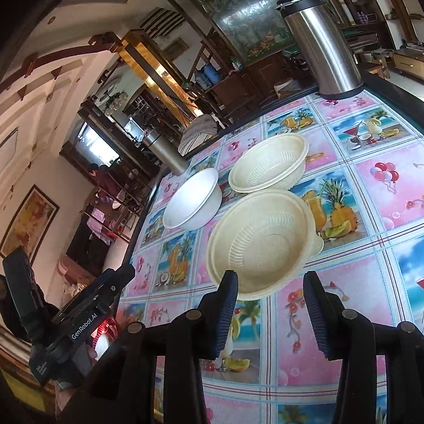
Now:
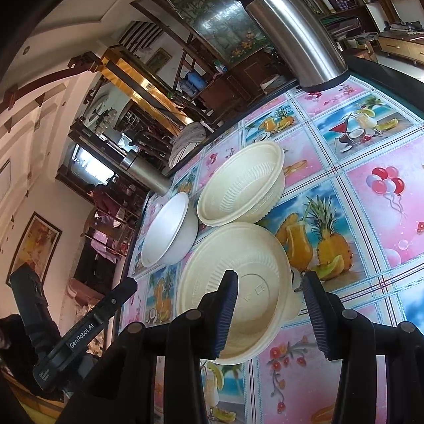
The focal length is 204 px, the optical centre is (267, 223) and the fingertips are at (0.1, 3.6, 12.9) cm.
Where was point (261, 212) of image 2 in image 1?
[286, 186]
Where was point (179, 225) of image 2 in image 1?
[209, 193]
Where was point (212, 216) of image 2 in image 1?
[243, 185]
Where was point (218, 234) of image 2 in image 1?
[247, 199]
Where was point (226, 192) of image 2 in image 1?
[254, 170]
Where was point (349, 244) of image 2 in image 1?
[355, 213]
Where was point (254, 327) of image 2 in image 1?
[272, 276]
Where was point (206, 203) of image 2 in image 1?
[236, 176]
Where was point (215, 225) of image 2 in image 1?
[246, 191]
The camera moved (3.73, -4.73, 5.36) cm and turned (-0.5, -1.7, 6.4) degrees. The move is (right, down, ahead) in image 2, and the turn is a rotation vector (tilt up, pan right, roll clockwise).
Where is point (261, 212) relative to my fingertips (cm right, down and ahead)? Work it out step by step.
Same point in image 1: (286, 186)
Lens distortion: small
With the camera's turn undone = (286, 186) rotated by (0.5, 1.7, -6.4) degrees = (288, 182)
Parallax in y = 182 - 212 = -30 px
Pixels from centre = 182 - 223 = -41 px
Depth = (focal length × move down - pixels from centre × move ahead) / parallax = (204 × (-4.73) - (-41) × 5.36) / (-30) = (-964.92 - (-219.76)) / (-30) = -745.16 / (-30) = 24.8 cm
Right of the camera = (x - centre x) × depth / focal length = (261 - 267) × 24.8 / 204 = -0.7 cm
Down from the camera = (y - centre y) × depth / focal length = (212 - 223) × 24.8 / 204 = -1.3 cm
Offset = (right, down, depth) - fingertips = (-0.7, -1.3, 24.8) - (0.1, 3.6, 12.9) = (-0.8, -4.9, 11.9) cm
Between the fingers? no
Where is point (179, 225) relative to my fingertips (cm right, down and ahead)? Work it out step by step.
Same point in image 1: (209, 193)
Lens distortion: too large to triangulate
Estimated depth ≈ 28.1 cm
Right of the camera ≈ -13.1 cm
Down from the camera ≈ 0.3 cm
Offset = (right, down, depth) - fingertips = (-13.1, 0.3, 28.1) - (0.1, 3.6, 12.9) = (-13.2, -3.3, 15.2) cm
Between the fingers? no
